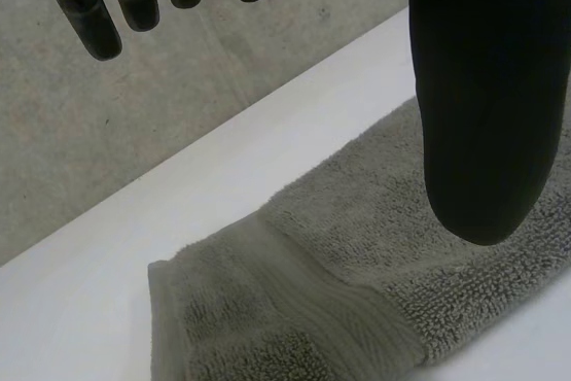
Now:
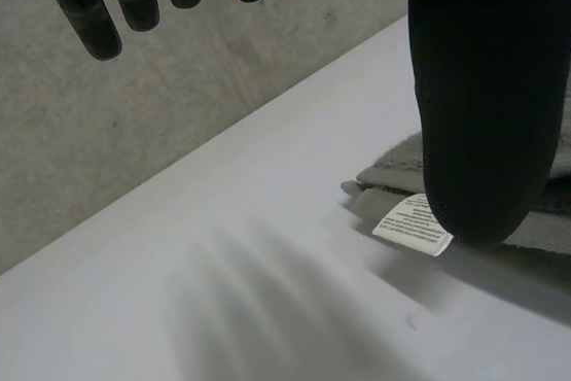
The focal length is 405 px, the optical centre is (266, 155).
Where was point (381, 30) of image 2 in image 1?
[374, 27]
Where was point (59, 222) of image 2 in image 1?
[51, 219]
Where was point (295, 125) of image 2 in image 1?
[288, 121]
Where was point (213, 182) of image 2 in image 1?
[206, 178]
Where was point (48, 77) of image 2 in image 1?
[40, 73]
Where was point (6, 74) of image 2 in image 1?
out of view
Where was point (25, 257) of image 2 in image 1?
[16, 254]
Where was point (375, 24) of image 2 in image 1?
[368, 20]
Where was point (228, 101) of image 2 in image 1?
[222, 97]
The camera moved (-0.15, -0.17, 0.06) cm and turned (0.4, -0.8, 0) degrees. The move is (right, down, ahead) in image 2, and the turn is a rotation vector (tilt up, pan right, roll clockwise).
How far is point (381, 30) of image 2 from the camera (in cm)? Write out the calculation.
Same point in image 1: (374, 27)
Lens distortion: small
Corrected for the turn = (374, 27) rotated by (-0.4, 0.8, 0) degrees = (380, 30)
Shift in x = 380 − 381 = -1 px, too small to triangulate
Depth ≈ 77.9 cm
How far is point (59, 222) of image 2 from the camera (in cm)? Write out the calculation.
Same point in image 1: (51, 219)
Lens distortion: small
Corrected for the turn = (51, 219) rotated by (-0.4, 0.8, 0) degrees = (58, 221)
Shift in x = 58 − 59 = -1 px, too small to triangulate
Depth ≈ 60.2 cm
